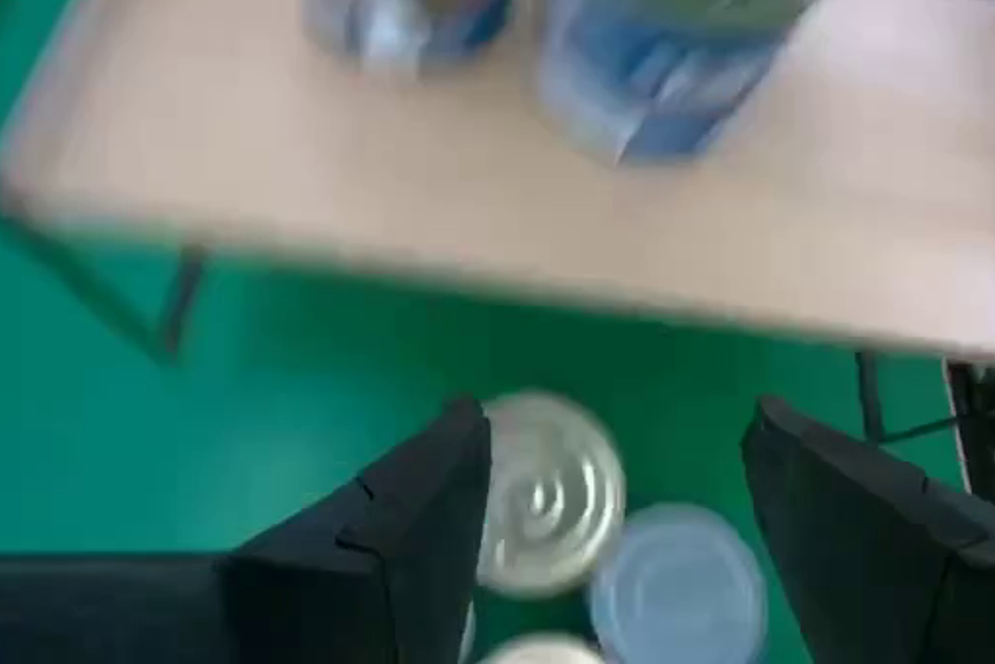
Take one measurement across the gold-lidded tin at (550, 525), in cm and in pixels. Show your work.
Real size ≈ 9.0 cm
Endpoints: (548, 596), (556, 395)
Apparent size = sqrt((556 - 548)^2 + (596 - 395)^2) = 201 px
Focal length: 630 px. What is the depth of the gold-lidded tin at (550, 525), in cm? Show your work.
Depth = focal length * real size / apparent size = 630 * 9.0 / 201 = 28.2 cm
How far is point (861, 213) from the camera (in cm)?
24.8
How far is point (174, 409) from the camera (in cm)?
31.9
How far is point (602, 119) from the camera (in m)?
0.219
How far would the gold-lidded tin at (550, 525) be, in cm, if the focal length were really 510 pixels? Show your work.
Depth = focal length * real size / apparent size = 510 * 9.0 / 201 = 22.8 cm
